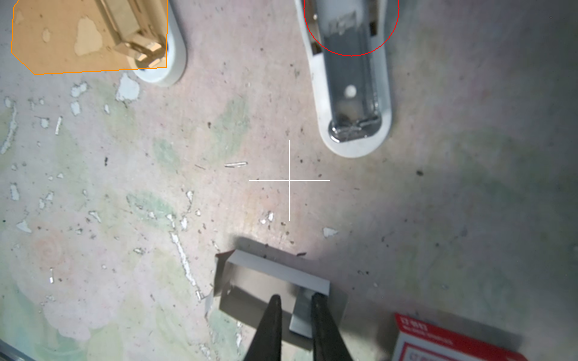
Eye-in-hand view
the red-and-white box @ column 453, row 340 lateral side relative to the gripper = right
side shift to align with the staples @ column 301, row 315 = right: 0.5 cm
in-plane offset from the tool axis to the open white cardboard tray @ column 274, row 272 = left: 0.8 cm; up: 0.9 cm
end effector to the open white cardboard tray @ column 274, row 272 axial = 1.0 cm
